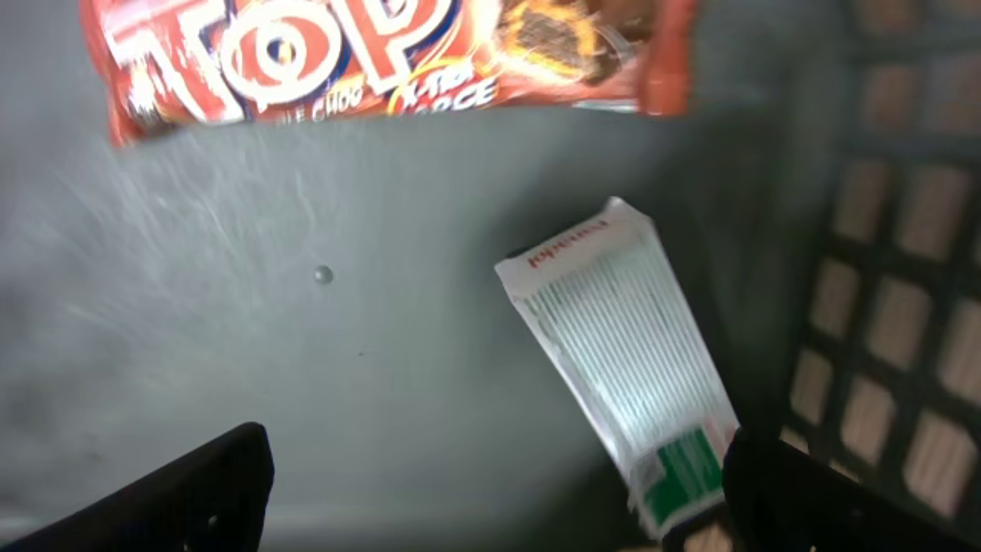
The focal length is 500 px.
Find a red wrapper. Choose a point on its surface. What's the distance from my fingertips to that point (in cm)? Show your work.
Where the fingertips would meet: pixel (489, 452), depth ≈ 9.5 cm
Red wrapper: pixel (212, 62), depth ≈ 13.4 cm
Ahead = object depth - fingertip depth = 13.4 - 9.5 = 3.9 cm
Right of the fingertips ≈ -7.6 cm
Down from the fingertips ≈ -9.2 cm
Straight-line distance = √(ahead² + right² + down²) = √(3.9² + (-7.6)² + (-9.2)²) = 12.6 cm
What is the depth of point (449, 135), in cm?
16.5
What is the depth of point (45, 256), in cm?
16.1
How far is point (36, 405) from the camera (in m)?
0.174
